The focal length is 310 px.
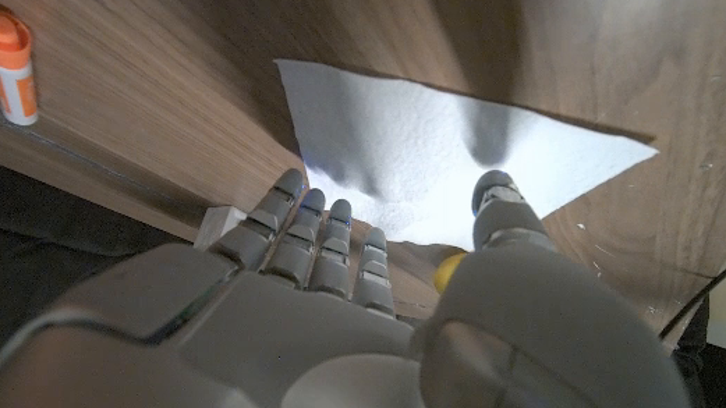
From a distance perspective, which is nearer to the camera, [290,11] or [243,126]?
[290,11]

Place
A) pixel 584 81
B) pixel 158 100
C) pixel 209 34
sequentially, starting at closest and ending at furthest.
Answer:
pixel 584 81 < pixel 209 34 < pixel 158 100

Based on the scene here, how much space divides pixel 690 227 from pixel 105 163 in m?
0.46

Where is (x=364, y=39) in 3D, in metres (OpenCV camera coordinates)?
(0.000, -0.055, 0.116)

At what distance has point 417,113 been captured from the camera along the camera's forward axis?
141mm

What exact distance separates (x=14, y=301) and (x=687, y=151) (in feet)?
2.42

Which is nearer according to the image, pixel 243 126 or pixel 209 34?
pixel 209 34

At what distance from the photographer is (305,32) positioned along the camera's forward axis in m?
0.12

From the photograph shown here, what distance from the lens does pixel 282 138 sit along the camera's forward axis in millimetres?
190

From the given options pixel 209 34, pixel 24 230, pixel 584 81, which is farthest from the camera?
pixel 24 230

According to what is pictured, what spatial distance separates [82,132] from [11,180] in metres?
0.35

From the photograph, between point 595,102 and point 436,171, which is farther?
point 436,171

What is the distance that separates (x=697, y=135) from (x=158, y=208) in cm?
51.1

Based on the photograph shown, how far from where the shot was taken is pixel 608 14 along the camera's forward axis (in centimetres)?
9.1

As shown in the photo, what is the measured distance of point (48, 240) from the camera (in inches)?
18.63

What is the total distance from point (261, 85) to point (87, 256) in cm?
56.4

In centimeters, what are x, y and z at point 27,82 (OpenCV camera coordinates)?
(-19.6, -6.5, 17.9)

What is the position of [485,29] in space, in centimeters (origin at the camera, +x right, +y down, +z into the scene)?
(3.9, -5.1, 10.3)

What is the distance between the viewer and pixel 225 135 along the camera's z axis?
0.669 feet

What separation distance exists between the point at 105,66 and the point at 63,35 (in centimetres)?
1.8

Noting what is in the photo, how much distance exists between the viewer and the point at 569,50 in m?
0.10

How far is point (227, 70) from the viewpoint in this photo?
148 mm

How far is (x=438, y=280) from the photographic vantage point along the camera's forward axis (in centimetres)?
31.4
